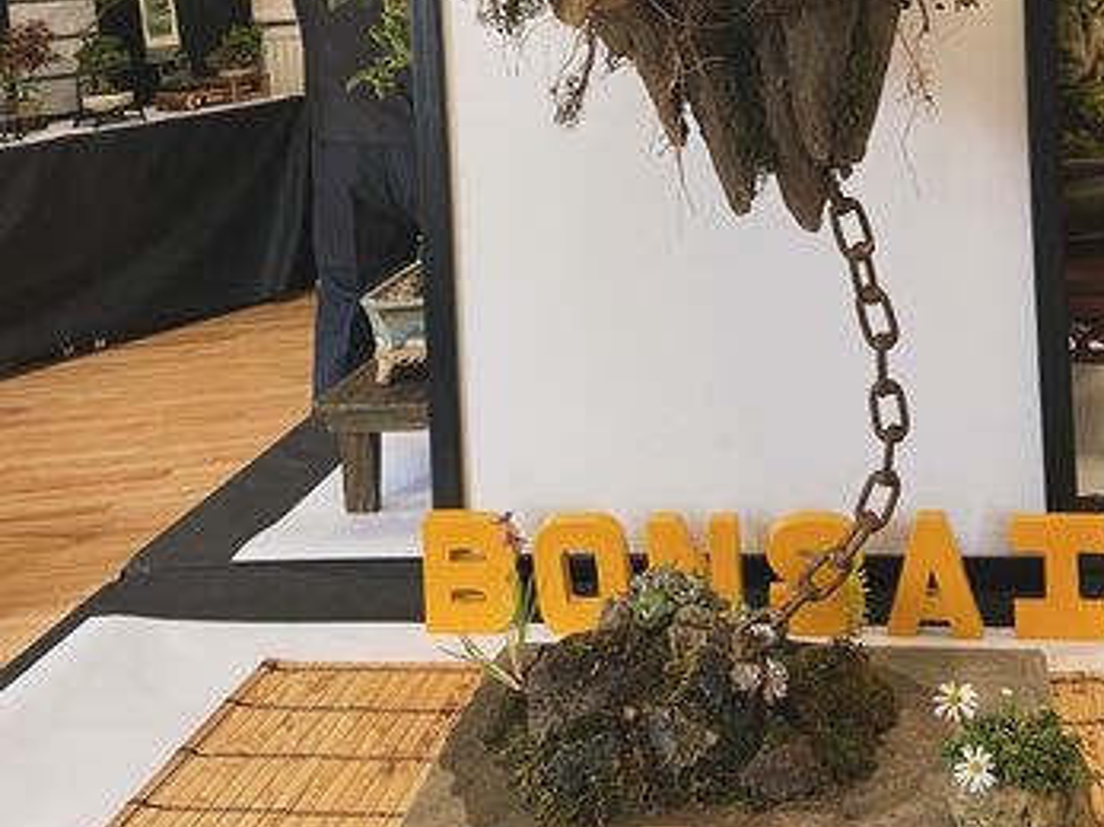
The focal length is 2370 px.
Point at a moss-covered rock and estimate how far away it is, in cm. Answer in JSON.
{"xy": [685, 710], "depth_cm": 117.7}
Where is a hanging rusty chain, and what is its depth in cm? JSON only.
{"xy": [879, 411], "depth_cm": 135.3}
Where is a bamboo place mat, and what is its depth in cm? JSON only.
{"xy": [392, 720], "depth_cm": 127.9}
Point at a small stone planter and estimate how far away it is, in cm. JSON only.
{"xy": [1019, 819], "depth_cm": 111.2}
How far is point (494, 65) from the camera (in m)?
1.441
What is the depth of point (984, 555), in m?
1.425
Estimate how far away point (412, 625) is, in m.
1.399
